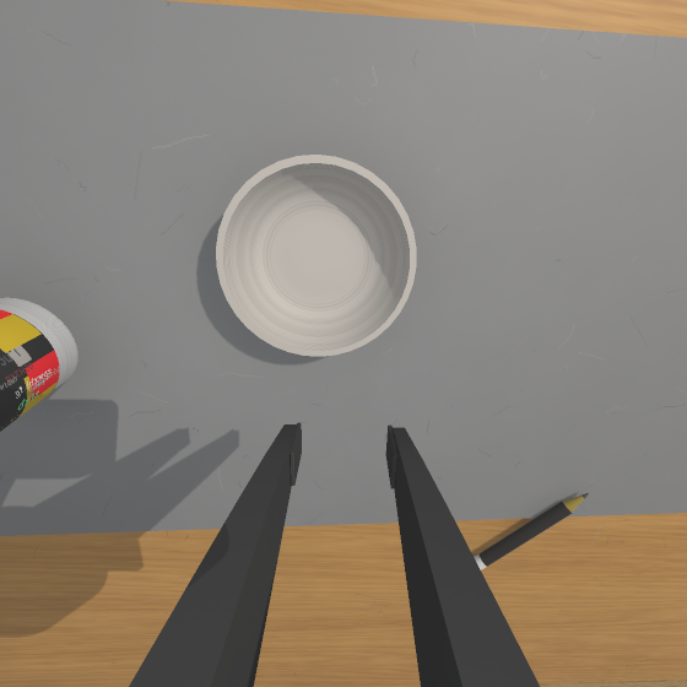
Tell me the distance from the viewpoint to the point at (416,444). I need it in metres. 0.230 metres
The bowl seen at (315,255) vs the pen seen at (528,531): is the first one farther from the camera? no
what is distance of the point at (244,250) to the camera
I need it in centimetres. 16.5 centimetres
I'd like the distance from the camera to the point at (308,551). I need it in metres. 0.267 metres
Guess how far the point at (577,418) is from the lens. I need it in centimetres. 23.1 centimetres
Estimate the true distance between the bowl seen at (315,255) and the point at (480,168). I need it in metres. 0.087 metres
